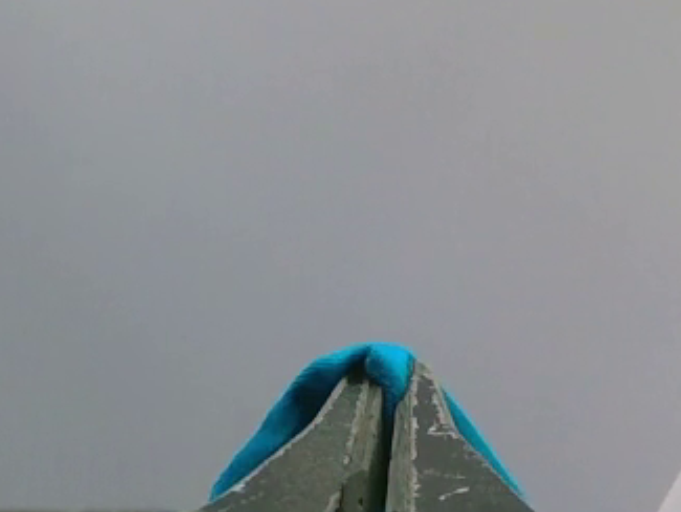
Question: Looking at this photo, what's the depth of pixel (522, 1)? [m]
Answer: I'd estimate 0.816 m.

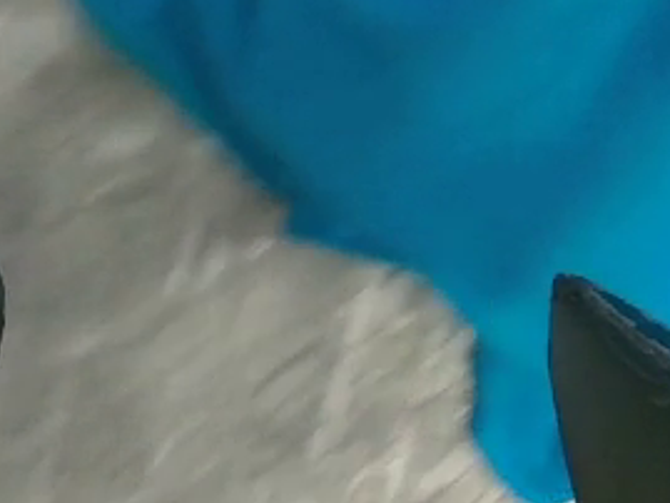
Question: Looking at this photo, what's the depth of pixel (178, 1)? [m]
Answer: I'd estimate 0.194 m.

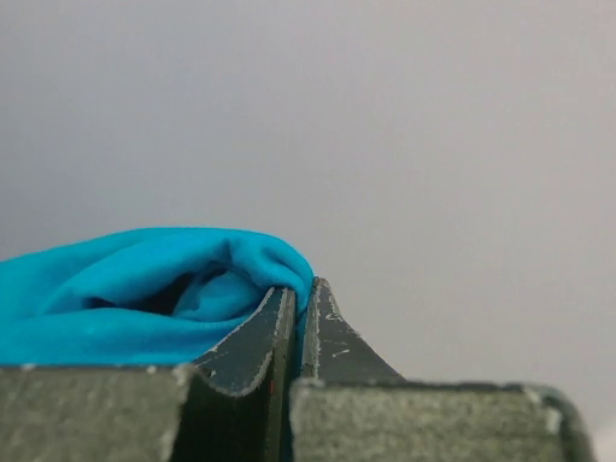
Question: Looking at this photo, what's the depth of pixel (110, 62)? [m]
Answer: I'd estimate 0.377 m.

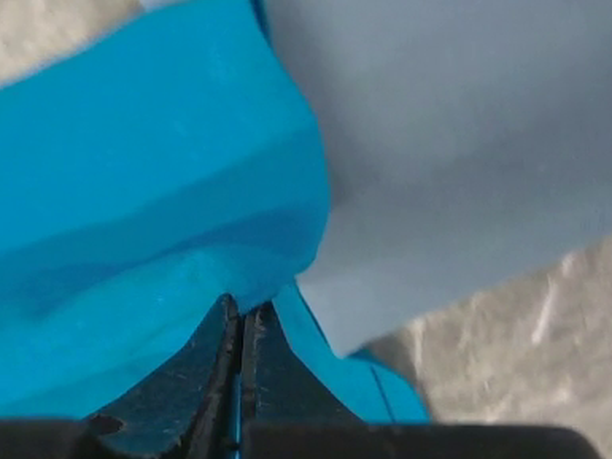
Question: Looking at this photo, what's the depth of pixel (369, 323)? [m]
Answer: I'd estimate 0.213 m.

